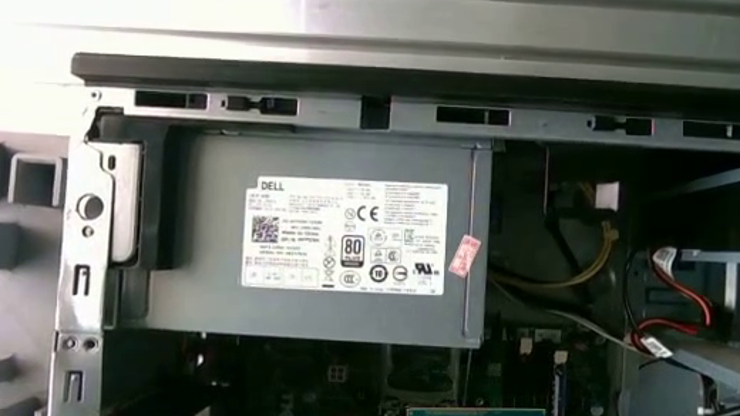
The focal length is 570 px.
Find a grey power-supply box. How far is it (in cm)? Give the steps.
Location: (322, 237)
Opposite edges: (176, 227), (483, 245)
Size in the image = sqrt((483 - 176)^2 + (245 - 227)^2) = 308 px
True size: about 11.8 cm
Distance = focal length * true size / size in the image = 570 * 11.8 / 308 = 21.8 cm
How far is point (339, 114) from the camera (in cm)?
20.8
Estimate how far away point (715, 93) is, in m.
0.205
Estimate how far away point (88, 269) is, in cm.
20.3
